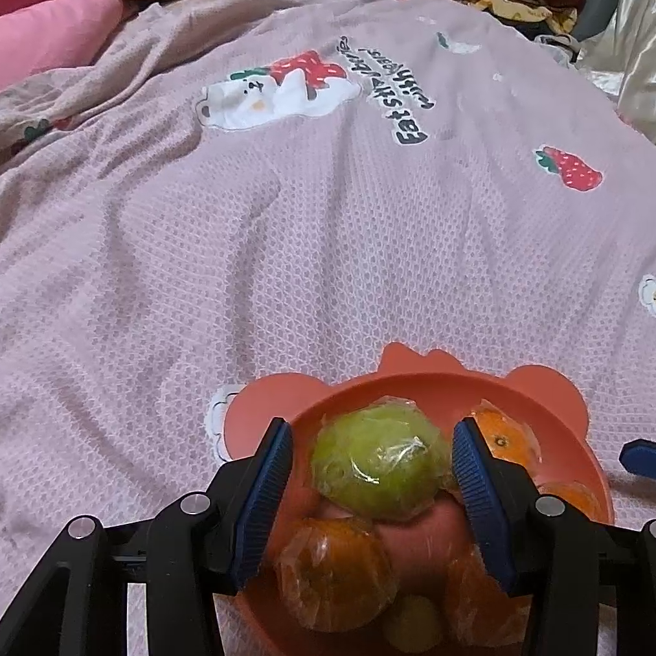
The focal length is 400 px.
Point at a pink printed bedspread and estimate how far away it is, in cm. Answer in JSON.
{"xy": [307, 257], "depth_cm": 19.1}
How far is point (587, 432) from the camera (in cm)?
15.9
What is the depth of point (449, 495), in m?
0.149
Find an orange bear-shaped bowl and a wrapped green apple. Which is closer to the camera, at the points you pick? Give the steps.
Orange bear-shaped bowl: pixel (501, 399), depth ≈ 16.2 cm
Wrapped green apple: pixel (381, 464), depth ≈ 12.5 cm
Compare the depths: 12.5 < 16.2
Closer to the camera: wrapped green apple
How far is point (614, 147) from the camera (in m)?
0.332
